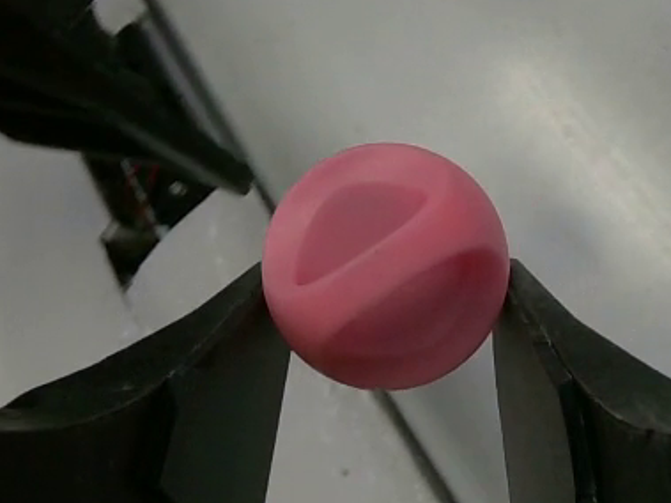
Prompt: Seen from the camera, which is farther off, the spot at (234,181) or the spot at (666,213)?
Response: The spot at (666,213)

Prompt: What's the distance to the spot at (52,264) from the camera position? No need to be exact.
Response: 65 centimetres

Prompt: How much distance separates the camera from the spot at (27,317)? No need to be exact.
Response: 65 centimetres

